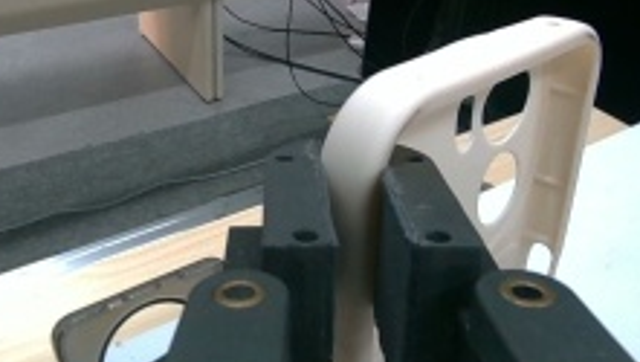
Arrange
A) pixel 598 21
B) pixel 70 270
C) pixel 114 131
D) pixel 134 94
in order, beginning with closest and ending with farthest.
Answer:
pixel 70 270 → pixel 598 21 → pixel 114 131 → pixel 134 94

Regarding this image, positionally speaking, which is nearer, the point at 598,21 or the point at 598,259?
the point at 598,259

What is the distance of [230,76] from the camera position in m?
2.076

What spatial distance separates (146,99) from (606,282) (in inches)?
65.37

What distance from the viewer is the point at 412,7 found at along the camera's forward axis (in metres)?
1.658

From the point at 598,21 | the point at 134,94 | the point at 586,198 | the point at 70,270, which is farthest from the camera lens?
the point at 134,94

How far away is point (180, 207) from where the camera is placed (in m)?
1.561

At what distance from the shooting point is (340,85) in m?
2.080

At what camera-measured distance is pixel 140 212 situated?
5.043 feet

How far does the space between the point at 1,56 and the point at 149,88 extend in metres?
0.569

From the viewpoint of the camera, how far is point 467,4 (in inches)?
60.17

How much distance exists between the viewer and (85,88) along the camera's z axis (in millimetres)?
1960

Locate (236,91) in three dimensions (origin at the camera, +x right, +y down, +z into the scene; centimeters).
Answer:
(-27.3, -29.1, 201.2)

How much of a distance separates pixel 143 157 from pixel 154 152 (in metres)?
0.037

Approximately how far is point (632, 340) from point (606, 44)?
1.024 m

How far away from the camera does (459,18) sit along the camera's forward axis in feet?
5.126

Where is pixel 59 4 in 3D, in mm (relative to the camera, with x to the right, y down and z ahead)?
(-658, -446, 1535)

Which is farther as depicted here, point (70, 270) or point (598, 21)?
point (598, 21)

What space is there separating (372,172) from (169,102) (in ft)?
6.273

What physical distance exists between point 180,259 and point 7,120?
1536 millimetres

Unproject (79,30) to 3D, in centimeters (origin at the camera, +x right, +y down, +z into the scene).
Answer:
(-89.9, -56.4, 228.3)

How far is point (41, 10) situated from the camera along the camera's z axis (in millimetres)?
1522
